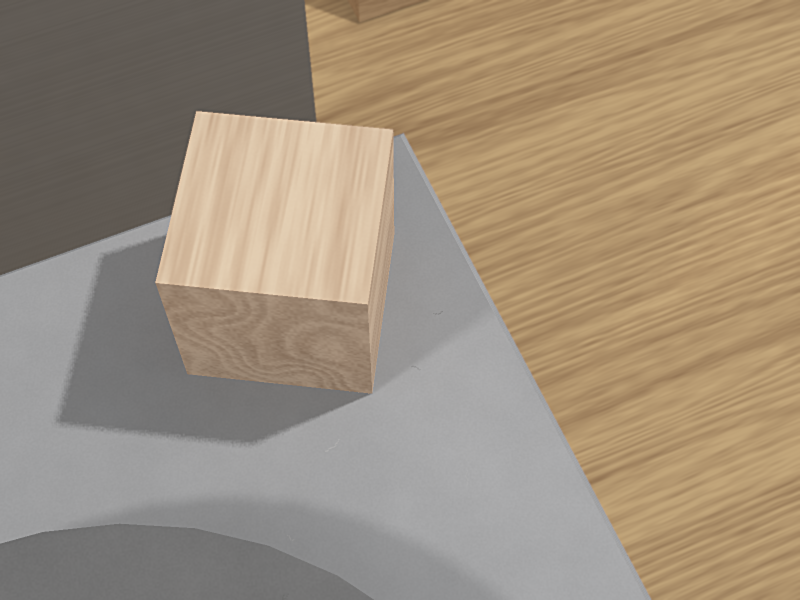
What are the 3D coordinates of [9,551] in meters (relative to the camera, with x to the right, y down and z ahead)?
(-0.100, 0.064, 0.323)

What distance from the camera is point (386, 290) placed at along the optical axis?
38.7cm

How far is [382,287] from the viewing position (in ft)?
1.210

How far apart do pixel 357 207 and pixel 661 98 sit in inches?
45.44

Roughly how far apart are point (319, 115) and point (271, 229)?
1104 millimetres

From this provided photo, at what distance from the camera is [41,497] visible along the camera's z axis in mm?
356

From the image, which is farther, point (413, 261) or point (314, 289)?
point (413, 261)

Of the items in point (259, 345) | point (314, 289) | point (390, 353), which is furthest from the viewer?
point (390, 353)

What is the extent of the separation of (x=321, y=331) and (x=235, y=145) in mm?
57

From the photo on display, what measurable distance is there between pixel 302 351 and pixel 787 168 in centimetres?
113.8

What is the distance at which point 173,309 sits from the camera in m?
0.338

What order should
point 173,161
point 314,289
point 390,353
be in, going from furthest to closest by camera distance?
1. point 173,161
2. point 390,353
3. point 314,289

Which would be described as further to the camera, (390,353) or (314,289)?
(390,353)

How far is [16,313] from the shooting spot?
0.384 metres

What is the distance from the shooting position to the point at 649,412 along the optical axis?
1.245 m

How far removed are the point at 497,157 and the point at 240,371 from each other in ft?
3.446

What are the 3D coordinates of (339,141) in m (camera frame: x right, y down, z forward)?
(-0.017, -0.044, 0.347)

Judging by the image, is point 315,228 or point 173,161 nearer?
point 315,228

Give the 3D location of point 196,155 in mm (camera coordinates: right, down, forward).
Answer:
(-56, -39, 345)

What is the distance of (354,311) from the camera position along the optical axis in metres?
0.327

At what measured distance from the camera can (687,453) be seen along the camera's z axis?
1.224 metres

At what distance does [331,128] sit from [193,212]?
0.045m

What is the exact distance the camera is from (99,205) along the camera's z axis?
602 millimetres
